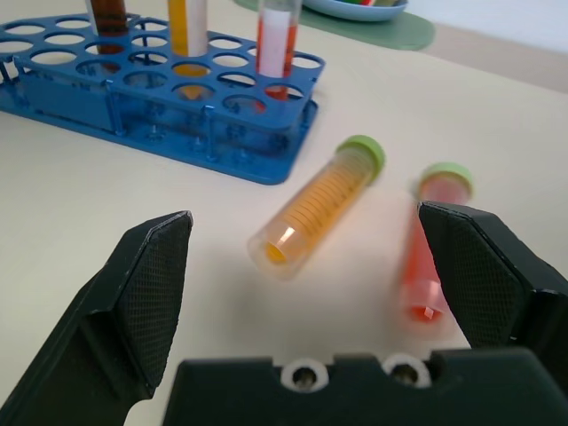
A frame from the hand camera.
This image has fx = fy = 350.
The point at column 388, row 366: less than 1 inch from camera? (Y/N)

N

The point at column 251, row 311: less than 10 inches from camera? (Y/N)

Y

The point at column 294, row 16: less than 5.5 inches from camera? (Y/N)

N

The point at column 266, row 60: less than 20 inches from camera? (Y/N)

Y

The point at column 461, row 303: less than 1 inch from camera? (Y/N)

N

The point at column 254, row 248: less than 3.4 inches from camera? (Y/N)

N

